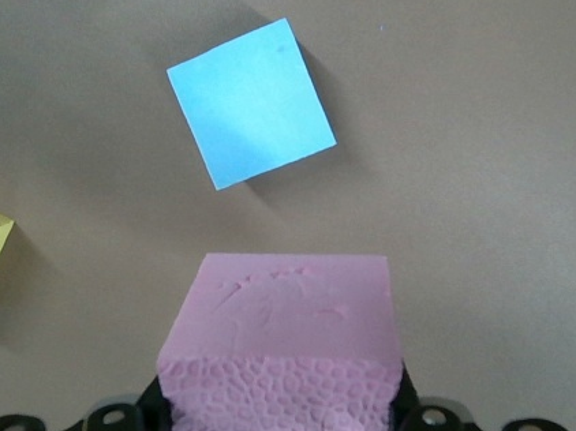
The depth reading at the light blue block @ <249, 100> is 24.1 cm.
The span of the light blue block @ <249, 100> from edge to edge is 5.8 cm.
